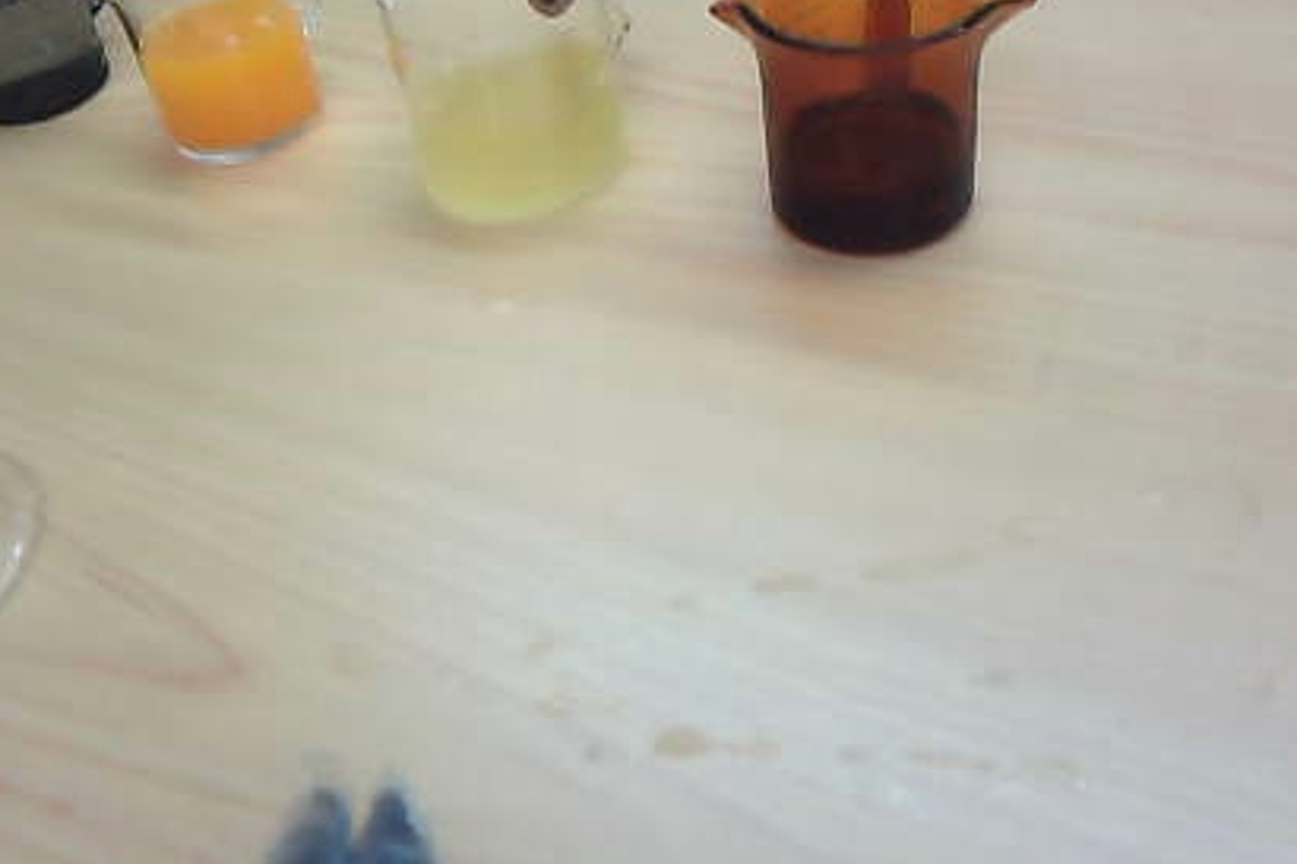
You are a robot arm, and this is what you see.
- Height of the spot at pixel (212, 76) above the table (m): 0.030
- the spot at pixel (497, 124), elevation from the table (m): 0.026
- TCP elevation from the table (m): 0.143
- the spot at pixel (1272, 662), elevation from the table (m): 0.000
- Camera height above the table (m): 0.228
